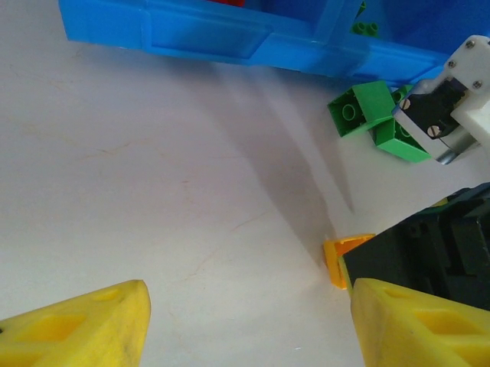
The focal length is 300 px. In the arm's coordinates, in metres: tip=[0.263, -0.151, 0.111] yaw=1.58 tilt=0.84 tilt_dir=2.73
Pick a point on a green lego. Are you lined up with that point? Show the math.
Green lego: at (364, 106)
Spot straight below the gripper: (184, 287)
Offset right in the image ≈ 0.124 m
Offset up in the image ≈ 0.129 m
Image right, in the arm's axes = (cos(yaw), sin(yaw)) = (cos(1.58), sin(1.58)) = (-0.009, 1.000)
Image up, in the arm's axes = (-sin(yaw), cos(yaw)) = (-1.000, -0.009)
Move = offset right × image right + offset up × image up = 0.124 × (-0.009, 1.000) + 0.129 × (-1.000, -0.009) = (-0.130, 0.123) m
Goal = tip + move = (0.263, -0.151) + (-0.130, 0.123) = (0.133, -0.028) m
Length of the move = √((-0.130)² + 0.123²) = 0.179 m
Lined up (within 0.02 m)? 0.179 ≥ 0.02, so no
